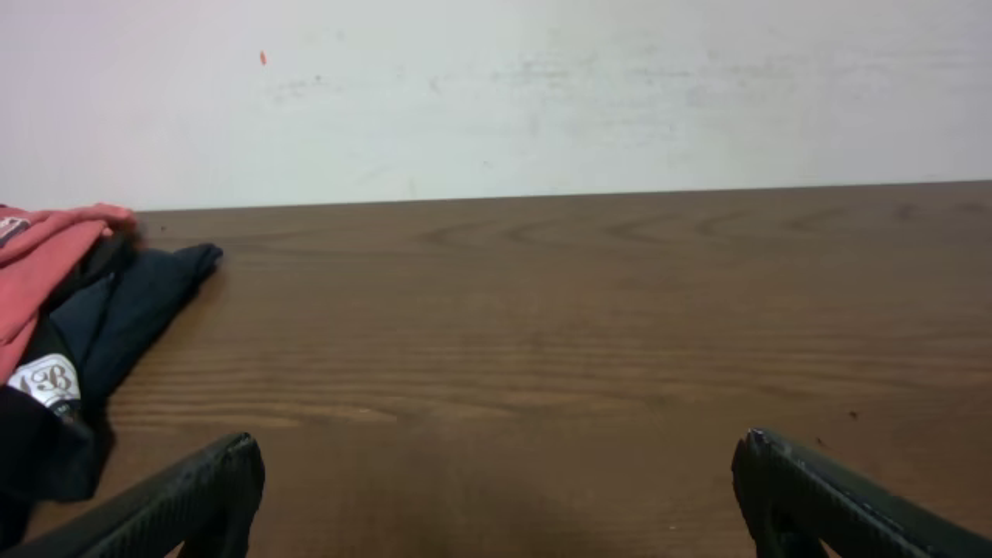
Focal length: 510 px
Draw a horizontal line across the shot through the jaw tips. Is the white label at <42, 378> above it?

Yep.

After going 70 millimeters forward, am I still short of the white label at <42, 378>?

yep

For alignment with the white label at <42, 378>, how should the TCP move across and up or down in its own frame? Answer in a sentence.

The alignment correction needed for the white label at <42, 378> in the tool frame is 275 millimeters left and 114 millimeters down.

